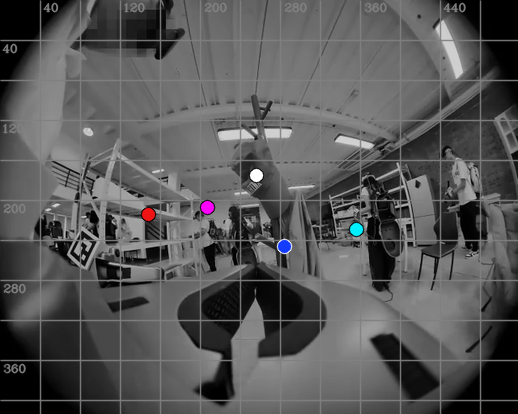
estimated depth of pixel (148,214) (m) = 1.43
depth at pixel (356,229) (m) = 3.51
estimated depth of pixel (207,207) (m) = 5.05
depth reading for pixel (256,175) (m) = 0.34
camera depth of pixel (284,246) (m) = 0.37
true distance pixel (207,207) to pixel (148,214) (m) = 3.67
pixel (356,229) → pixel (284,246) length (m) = 4.63
